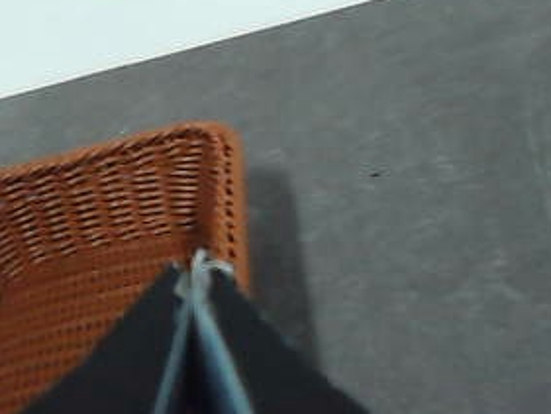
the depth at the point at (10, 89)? 783 millimeters
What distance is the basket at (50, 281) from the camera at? 506 millimeters
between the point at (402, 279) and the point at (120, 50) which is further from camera the point at (120, 50)
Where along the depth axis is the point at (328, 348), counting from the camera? 429 millimeters
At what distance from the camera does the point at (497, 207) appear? 489 millimeters
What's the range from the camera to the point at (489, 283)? 442 millimeters
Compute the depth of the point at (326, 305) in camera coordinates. 453 millimeters
